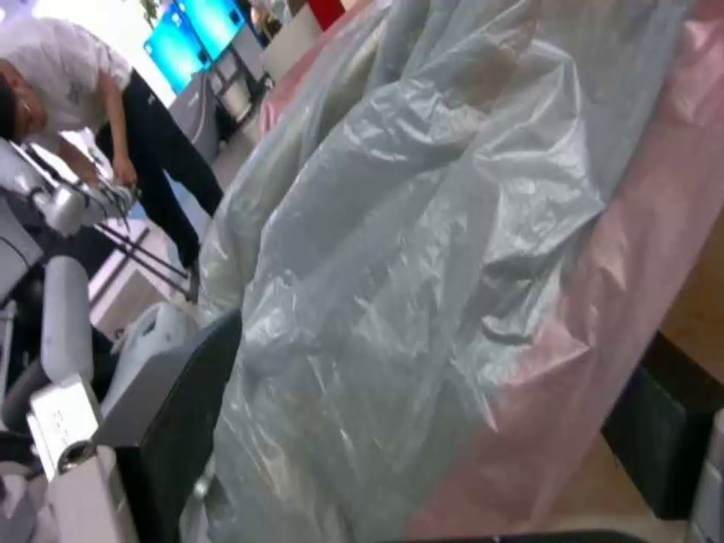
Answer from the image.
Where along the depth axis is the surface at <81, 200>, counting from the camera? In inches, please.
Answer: approximately 45 in
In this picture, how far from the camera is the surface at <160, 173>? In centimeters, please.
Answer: approximately 191 cm
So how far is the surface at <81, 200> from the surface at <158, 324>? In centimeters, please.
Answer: approximately 38 cm
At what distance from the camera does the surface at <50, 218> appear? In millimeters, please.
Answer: approximately 1090 mm
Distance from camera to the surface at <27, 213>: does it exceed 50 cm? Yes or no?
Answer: yes
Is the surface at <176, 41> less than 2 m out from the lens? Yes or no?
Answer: no
